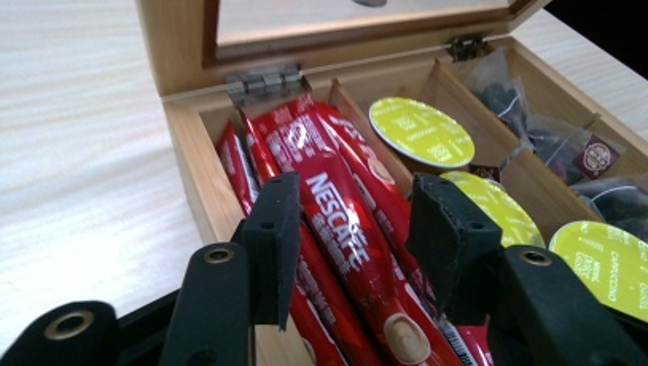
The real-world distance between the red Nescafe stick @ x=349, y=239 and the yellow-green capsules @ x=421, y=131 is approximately 72 millimetres.
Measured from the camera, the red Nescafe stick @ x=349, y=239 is 115 millimetres away.
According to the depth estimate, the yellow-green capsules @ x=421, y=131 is 159 millimetres from the camera.
